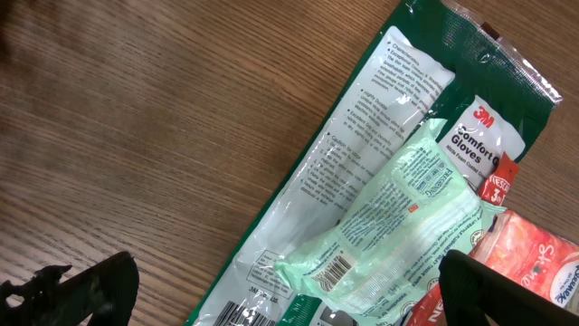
<question>Please estimate how far the pale green packet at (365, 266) lies ahead of the gripper tips along its pointing axis. Reply in plain English.</question>
<answer>51 millimeters ahead.</answer>
<question>Sideways move to line up with the pale green packet, please. Reply in plain English.</question>
<answer>It's 42 millimeters to the right.</answer>
